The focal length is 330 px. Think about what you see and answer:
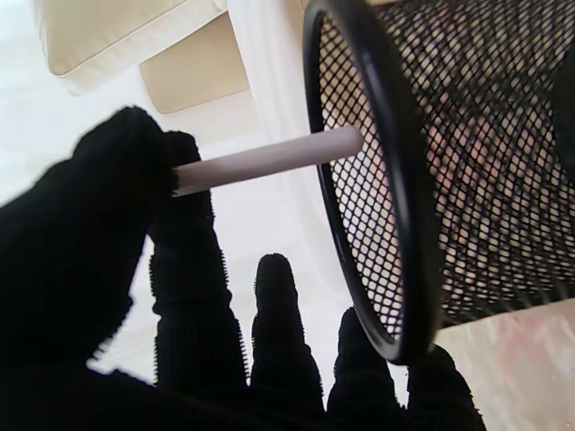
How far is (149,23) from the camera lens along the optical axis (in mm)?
384

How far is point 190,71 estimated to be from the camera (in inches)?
15.50

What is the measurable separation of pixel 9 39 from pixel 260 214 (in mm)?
342

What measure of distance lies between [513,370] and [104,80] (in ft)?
1.515

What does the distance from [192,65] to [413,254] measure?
1.363 ft

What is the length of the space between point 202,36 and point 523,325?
1.379 ft

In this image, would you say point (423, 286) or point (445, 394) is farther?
point (445, 394)

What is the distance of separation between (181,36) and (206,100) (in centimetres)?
8.0

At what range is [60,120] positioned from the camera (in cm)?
36.5

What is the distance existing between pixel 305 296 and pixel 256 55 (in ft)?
1.024

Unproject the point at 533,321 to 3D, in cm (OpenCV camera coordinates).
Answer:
(13.6, 5.9, 18.3)

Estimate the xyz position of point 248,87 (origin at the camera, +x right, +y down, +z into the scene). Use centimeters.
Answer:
(-4.8, -15.9, 40.8)

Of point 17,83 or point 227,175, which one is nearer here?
point 227,175

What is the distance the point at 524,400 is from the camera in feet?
0.672

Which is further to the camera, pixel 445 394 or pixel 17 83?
pixel 17 83

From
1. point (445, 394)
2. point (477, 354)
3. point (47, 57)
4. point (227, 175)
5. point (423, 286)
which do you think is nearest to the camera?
point (423, 286)

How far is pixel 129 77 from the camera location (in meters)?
0.376

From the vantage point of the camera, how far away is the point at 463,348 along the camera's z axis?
27.3 cm

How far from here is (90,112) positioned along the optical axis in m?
0.369

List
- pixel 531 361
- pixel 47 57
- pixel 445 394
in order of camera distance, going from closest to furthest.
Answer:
1. pixel 445 394
2. pixel 531 361
3. pixel 47 57

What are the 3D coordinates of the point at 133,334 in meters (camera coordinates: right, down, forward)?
(-0.214, 0.165, 0.443)

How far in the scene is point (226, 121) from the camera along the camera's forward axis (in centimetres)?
40.9

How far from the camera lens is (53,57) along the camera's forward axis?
0.350 meters
